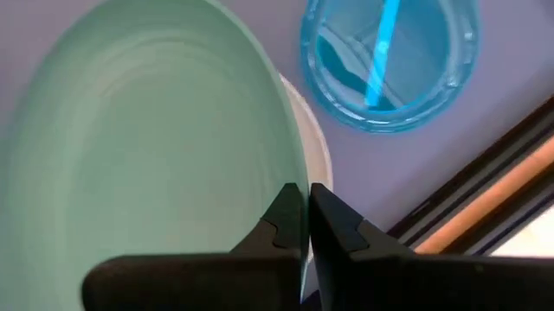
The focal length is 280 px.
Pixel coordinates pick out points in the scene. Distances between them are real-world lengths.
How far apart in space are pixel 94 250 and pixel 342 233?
0.150 metres

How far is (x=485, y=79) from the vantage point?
25.7 cm

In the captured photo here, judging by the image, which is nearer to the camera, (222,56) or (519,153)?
(222,56)

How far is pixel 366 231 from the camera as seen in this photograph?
6.8 cm

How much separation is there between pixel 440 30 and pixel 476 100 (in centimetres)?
7.4

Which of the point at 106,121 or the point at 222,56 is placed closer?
the point at 222,56

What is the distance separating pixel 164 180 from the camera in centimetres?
14.3

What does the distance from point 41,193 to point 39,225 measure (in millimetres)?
19

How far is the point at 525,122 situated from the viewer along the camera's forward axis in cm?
26.1

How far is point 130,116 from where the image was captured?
5.73 inches

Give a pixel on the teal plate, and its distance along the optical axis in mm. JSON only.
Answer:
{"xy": [173, 147], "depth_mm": 140}

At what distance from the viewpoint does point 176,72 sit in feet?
0.442

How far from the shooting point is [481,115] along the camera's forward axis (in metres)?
0.262

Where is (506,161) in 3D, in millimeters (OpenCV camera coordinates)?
(212, 6, 257)

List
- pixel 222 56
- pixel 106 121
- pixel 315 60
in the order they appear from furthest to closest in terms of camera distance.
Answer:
pixel 315 60, pixel 106 121, pixel 222 56

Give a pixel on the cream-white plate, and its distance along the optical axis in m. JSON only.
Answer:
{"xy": [317, 160], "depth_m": 0.258}

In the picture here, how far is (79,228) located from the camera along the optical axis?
158mm

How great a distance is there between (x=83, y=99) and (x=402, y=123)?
24.4cm

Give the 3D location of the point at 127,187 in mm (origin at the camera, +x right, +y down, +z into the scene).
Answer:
(-80, 17, 149)
